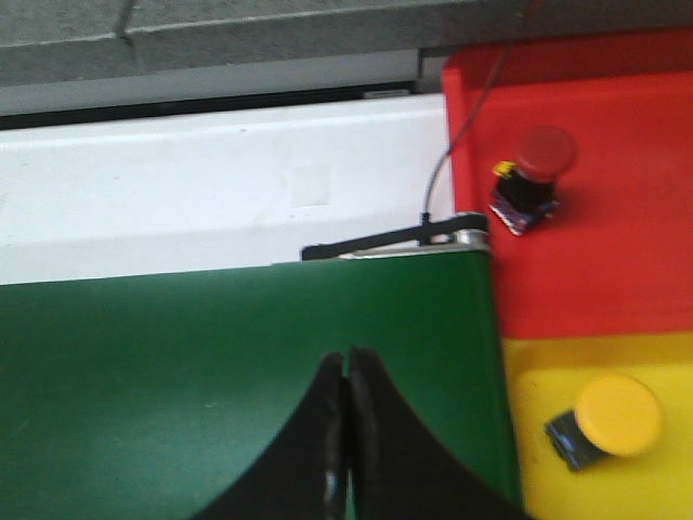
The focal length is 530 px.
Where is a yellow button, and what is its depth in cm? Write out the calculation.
Position in the image: (617, 408)
Endpoints: (596, 444), (642, 383)
Size in the image = √((642 - 596)² + (444 - 383)²) = 76 px
True size ≈ 3.5 cm
Distance = focal length × true size / size in the image = 530 × 3.5 / 76 = 24.4 cm
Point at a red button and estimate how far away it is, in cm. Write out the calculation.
Position in the image: (545, 151)
Endpoints: (522, 172), (566, 132)
Size in the image = √((566 - 522)² + (172 - 132)²) = 59 px
True size ≈ 3.7 cm
Distance = focal length × true size / size in the image = 530 × 3.7 / 59 = 33.2 cm
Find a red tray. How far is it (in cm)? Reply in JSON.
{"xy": [604, 268], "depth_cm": 35.1}
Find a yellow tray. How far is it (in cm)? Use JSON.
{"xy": [648, 486], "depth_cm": 28.9}
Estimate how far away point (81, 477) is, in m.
0.27
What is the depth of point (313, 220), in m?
0.40
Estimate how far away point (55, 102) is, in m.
0.48
